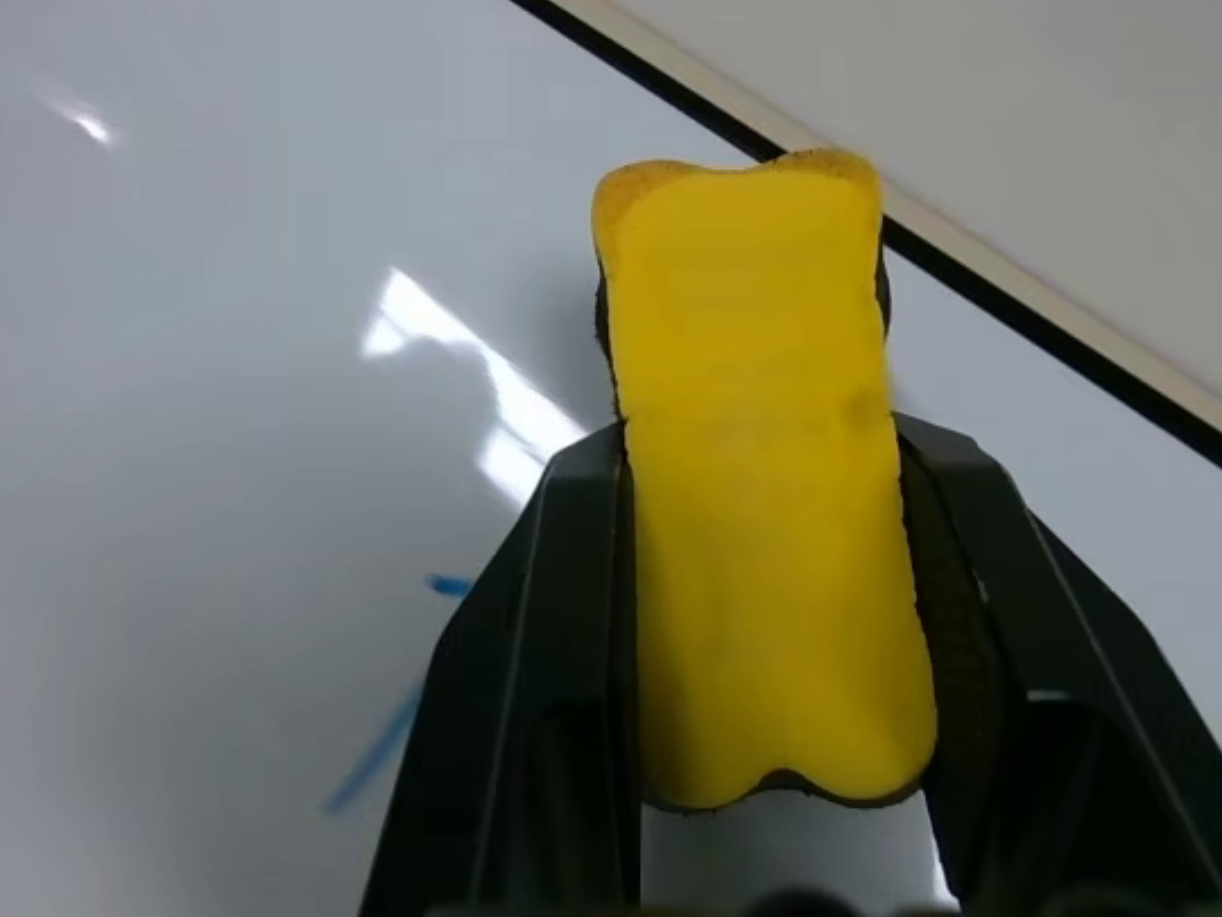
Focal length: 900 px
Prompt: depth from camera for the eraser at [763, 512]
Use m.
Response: 0.082 m.

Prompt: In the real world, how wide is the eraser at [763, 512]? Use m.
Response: 0.025 m.

